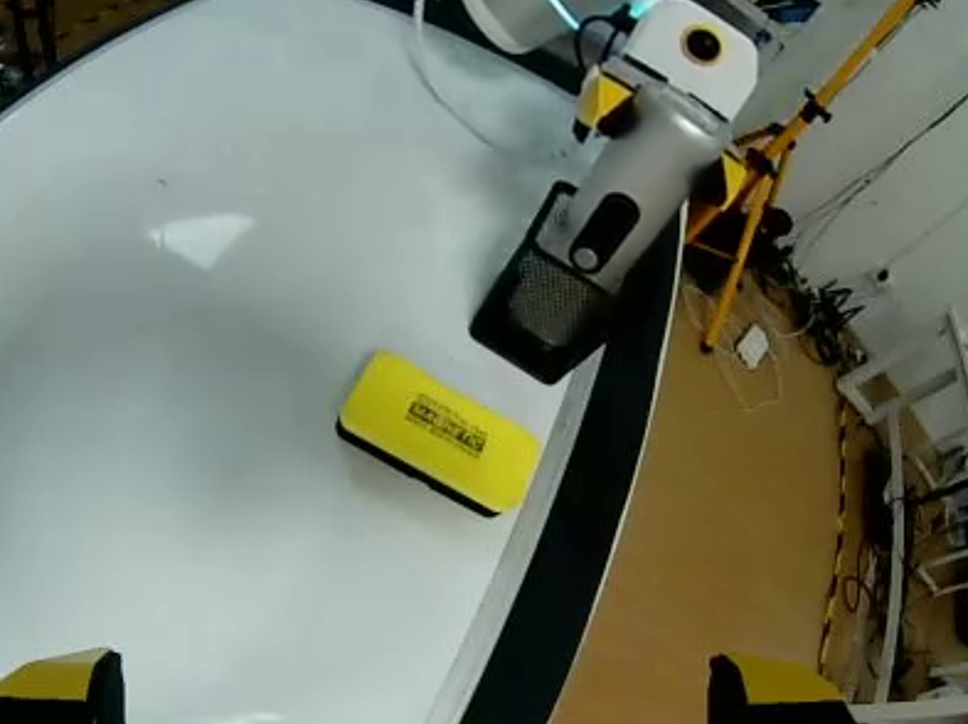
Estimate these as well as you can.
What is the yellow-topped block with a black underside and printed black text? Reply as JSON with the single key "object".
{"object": "magnetic whiteboard eraser"}
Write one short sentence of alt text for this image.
A robotic gripper holds a silver cylindrical device with a dark mesh end above a table edge, near a yellow block.
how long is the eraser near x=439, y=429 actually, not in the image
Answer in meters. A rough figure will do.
0.11 m
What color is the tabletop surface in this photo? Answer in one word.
White
